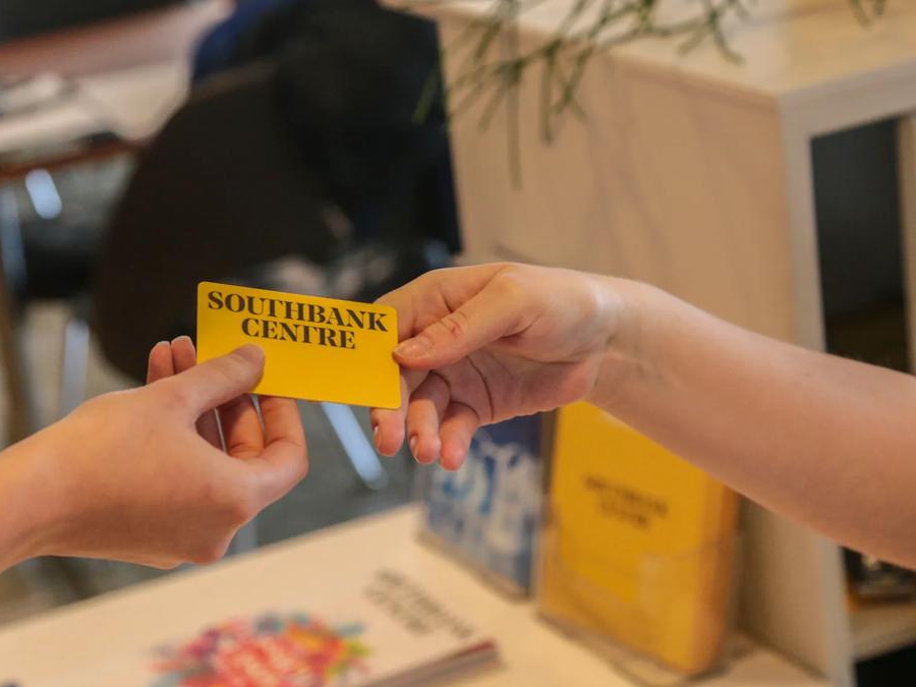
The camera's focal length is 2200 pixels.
### Camera distance of the spot at (130, 423)?
A: 241 millimeters
B: 481 millimeters
C: 960 millimeters
C

### i need the depth for the yellow card located at (305, 342)
A: 994 millimeters
B: 1692 millimeters
A

### Could you estimate how far the spot at (614, 98) is from the camera?
A: 1185 millimeters
B: 542 millimeters
A

### Camera-to-spot at (544, 134) range?
A: 2138 millimeters
B: 1249 millimeters
B

### Give me the range from the camera to the spot at (603, 36).
A: 1196 millimeters
B: 2327 millimeters
A

